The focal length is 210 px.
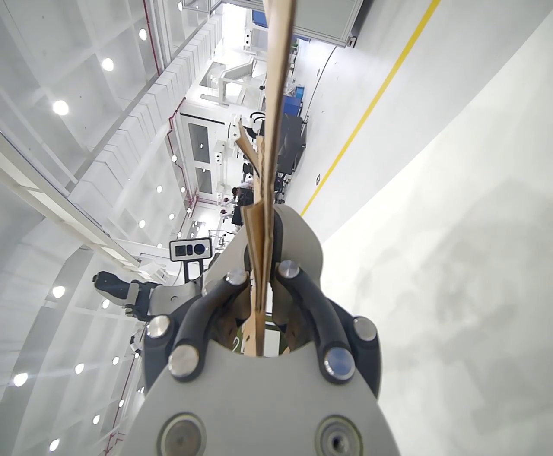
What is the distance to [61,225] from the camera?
307.2 cm

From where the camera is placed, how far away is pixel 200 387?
53 mm

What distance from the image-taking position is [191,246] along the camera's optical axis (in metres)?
0.34

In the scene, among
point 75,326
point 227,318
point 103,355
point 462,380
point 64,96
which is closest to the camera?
point 227,318

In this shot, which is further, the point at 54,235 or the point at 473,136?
the point at 54,235

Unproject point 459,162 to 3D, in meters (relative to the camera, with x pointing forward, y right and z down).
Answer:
(0.211, 0.209, -0.061)

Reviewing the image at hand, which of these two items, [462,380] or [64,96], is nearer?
[462,380]

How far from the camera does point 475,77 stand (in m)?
0.77

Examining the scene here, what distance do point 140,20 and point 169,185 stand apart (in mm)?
3684

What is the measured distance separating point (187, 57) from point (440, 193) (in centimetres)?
611.6

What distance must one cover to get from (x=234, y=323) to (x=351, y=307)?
0.35 m

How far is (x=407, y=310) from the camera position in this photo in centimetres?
25.0

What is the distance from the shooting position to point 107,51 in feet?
11.17

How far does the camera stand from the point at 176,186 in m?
6.03

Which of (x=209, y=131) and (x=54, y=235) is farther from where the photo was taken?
(x=209, y=131)

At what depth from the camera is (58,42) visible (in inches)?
101.75

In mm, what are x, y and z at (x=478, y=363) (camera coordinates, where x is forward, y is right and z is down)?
(160, 185, 129)

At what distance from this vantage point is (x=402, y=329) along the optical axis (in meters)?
0.25

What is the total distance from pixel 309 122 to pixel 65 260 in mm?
4707

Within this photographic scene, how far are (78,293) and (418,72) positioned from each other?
225.07 inches

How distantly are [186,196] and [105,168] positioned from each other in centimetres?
275.5

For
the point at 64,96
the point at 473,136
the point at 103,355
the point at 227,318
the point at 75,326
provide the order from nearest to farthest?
the point at 227,318 < the point at 473,136 < the point at 64,96 < the point at 75,326 < the point at 103,355

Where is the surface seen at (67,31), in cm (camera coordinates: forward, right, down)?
(263.2, -293.6, -272.6)
